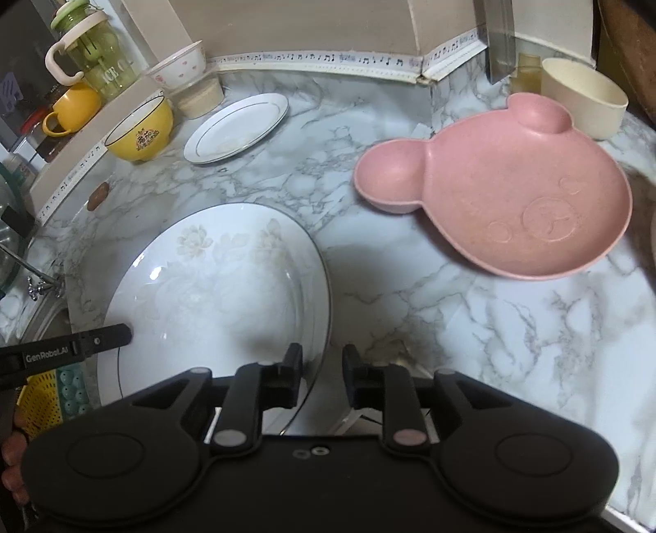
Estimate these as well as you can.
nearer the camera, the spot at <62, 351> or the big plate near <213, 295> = the spot at <62, 351>
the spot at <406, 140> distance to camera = 0.223 meters
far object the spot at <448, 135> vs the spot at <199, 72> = the spot at <199, 72>
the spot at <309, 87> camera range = 0.340 meters
